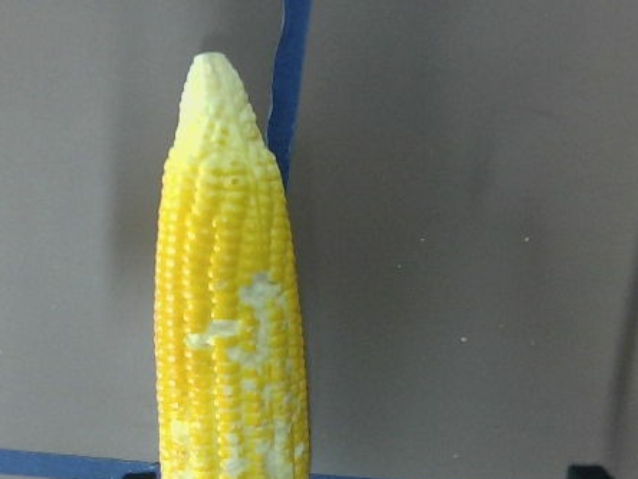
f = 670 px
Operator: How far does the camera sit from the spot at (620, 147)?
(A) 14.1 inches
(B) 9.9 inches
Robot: (B)
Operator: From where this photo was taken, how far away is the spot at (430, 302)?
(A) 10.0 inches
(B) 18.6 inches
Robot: (A)
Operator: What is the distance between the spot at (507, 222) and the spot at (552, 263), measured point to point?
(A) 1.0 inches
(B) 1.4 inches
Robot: (A)
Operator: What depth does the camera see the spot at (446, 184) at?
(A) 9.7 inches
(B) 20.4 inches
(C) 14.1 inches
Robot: (A)
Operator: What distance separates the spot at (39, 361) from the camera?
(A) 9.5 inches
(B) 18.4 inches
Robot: (A)
